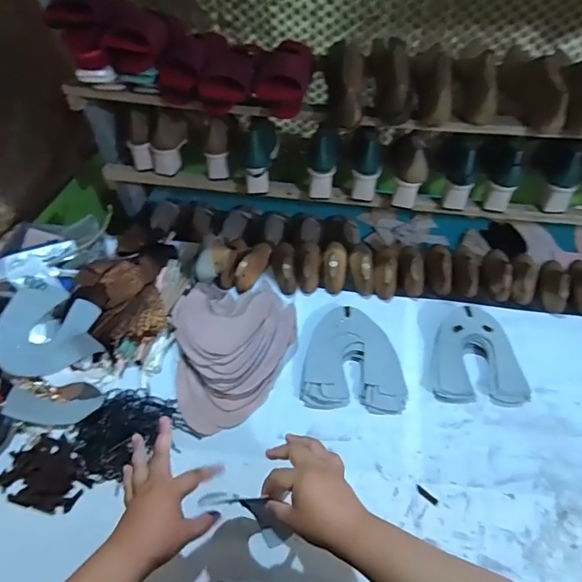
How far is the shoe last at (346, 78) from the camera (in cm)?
83.1
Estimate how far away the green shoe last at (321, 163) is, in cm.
93.2
